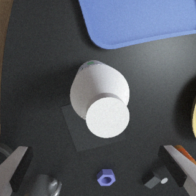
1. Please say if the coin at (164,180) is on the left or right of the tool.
Right.
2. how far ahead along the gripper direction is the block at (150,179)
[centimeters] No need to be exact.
About 19 centimeters.
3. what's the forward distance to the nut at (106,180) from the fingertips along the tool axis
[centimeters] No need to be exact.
About 21 centimeters.
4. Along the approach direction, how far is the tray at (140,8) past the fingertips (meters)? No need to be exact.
About 0.21 meters.
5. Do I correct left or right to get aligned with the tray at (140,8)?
Right.
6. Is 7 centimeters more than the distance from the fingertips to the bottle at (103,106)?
Yes.
